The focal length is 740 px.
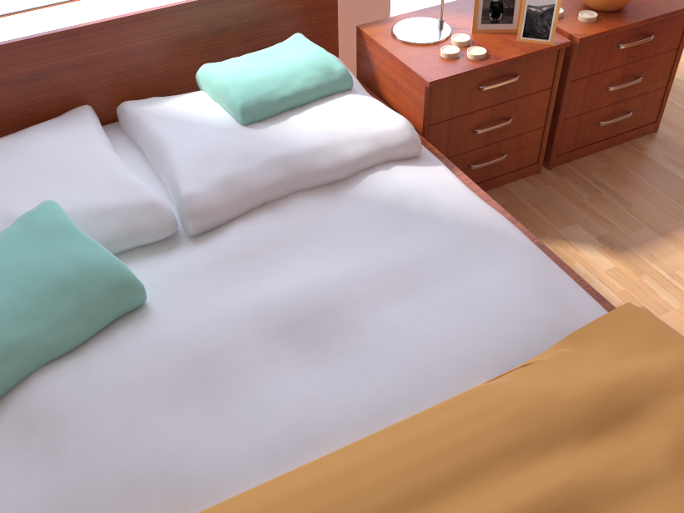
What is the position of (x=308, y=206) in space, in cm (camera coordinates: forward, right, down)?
(165, -8, -11)

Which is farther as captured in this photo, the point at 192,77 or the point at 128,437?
the point at 192,77

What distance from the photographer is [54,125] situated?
5.89ft

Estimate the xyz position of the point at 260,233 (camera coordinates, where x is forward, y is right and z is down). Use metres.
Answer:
(1.58, -0.17, -0.05)

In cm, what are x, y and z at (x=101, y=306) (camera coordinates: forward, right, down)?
(135, -45, 9)

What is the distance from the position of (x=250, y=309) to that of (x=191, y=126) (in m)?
0.58

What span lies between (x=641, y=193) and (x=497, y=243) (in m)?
0.85

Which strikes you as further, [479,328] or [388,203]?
[388,203]

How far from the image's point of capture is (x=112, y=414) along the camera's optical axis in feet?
4.03

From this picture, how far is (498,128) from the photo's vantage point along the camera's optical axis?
2036mm

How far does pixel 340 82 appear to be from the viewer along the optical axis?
1.83 meters

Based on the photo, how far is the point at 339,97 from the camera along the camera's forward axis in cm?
183

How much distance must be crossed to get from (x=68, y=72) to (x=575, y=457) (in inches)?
58.5

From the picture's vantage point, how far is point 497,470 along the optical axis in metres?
1.12

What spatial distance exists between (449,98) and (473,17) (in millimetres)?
261

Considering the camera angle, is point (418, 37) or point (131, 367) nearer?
point (131, 367)

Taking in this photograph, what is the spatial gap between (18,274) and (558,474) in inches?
38.5

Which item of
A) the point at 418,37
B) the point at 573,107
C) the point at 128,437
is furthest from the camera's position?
the point at 573,107

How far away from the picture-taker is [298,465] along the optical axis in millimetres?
1152

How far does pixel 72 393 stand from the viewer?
1.25 m

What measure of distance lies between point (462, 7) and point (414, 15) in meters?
0.15

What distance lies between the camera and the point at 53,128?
1782mm

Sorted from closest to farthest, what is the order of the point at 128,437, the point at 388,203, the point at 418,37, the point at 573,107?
the point at 128,437, the point at 388,203, the point at 418,37, the point at 573,107
